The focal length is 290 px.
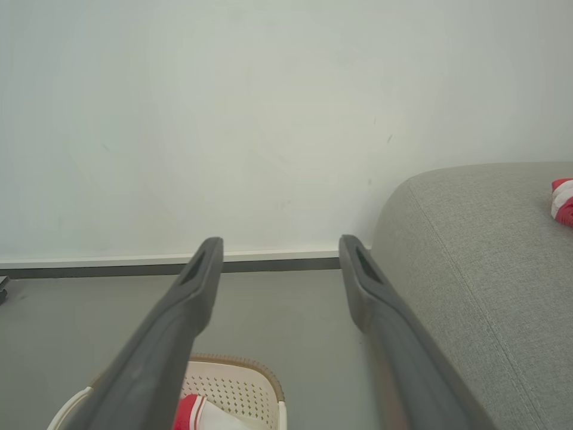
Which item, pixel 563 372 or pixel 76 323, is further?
pixel 76 323

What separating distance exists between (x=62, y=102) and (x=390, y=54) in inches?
24.29

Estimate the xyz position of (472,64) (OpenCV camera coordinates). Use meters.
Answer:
(0.323, -0.262, 0.510)

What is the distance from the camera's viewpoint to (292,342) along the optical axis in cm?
59.8

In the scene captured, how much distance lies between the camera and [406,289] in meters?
0.382

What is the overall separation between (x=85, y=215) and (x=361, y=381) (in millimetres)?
723

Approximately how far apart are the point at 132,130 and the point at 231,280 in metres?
0.414

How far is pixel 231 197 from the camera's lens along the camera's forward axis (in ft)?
2.190

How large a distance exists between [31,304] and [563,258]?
1.078 meters

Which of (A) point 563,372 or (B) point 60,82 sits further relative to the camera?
(B) point 60,82

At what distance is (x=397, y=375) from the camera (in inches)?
2.41

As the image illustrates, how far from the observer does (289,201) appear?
0.666 metres

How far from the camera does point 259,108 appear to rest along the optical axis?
0.566 meters

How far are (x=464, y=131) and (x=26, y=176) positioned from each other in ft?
3.087

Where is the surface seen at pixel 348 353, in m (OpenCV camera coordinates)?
(0.125, 0.279, 0.565)

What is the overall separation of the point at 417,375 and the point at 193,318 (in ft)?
0.196

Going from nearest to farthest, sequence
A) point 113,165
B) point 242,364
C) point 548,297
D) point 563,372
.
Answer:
point 563,372
point 548,297
point 242,364
point 113,165

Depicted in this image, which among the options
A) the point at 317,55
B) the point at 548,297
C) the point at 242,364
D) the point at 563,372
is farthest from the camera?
the point at 317,55

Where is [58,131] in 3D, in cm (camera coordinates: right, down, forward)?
(-46.5, -17.1, 60.5)

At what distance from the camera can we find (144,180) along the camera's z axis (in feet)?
2.142

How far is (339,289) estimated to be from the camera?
0.707 metres

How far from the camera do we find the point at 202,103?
566 mm

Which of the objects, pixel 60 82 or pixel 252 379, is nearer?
pixel 252 379
